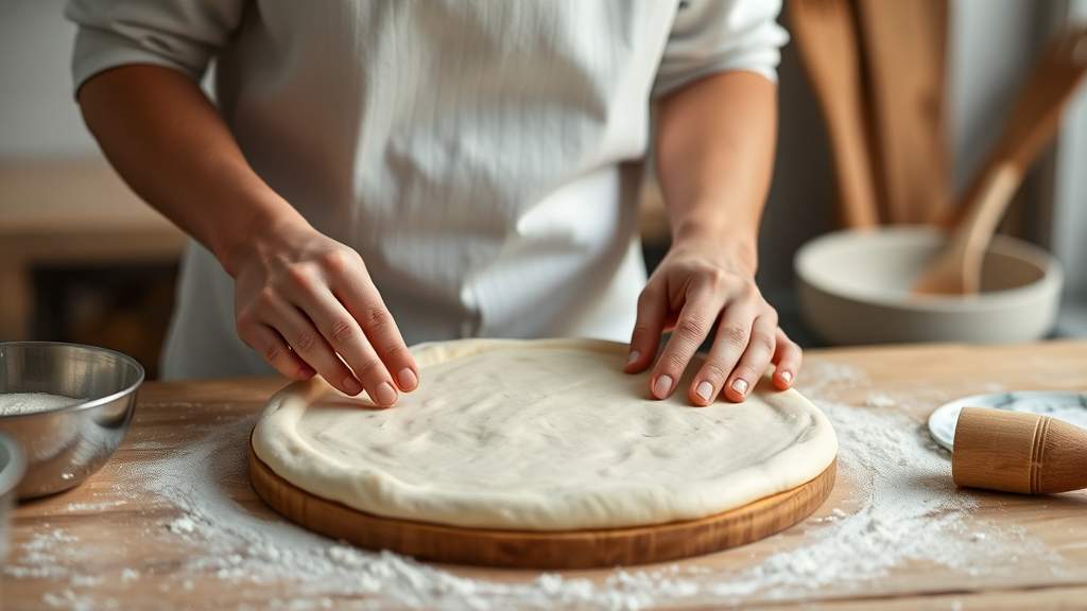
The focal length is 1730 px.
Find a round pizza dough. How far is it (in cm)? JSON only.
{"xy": [539, 443], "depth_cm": 99.7}
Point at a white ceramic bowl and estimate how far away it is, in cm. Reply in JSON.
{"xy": [894, 313], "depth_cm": 155.5}
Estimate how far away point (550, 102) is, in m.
1.17
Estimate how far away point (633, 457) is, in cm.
97.4
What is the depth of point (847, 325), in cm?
160.7
